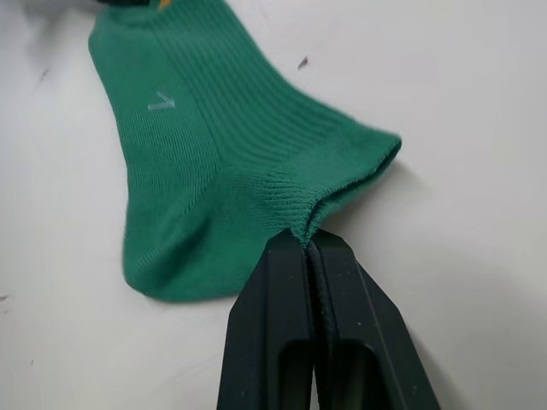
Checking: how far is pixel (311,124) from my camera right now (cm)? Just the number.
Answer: 12.7
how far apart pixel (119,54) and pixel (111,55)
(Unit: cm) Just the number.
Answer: 0.5
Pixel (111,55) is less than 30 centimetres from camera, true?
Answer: Yes
